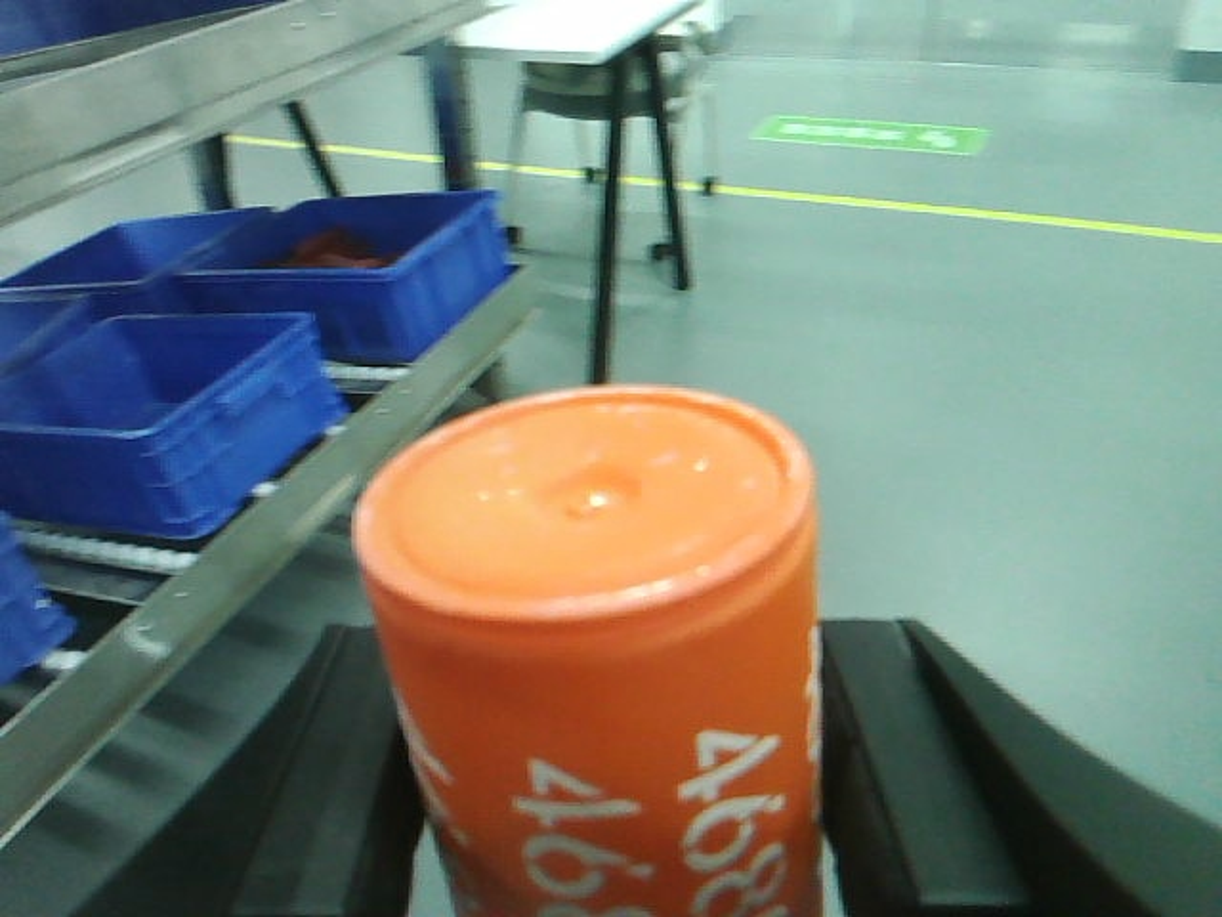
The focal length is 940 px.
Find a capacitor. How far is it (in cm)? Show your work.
Location: (589, 554)
Edges: (383, 653), (820, 650)
Apparent span = √((820 - 383)² + (653 - 650)²) = 437 px
Real span ≈ 4.2 cm
Depth = focal length × real span / apparent span = 940 × 4.2 / 437 = 9.0 cm
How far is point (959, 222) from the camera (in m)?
2.750
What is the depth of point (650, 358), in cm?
228.7
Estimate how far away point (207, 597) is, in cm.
114.6
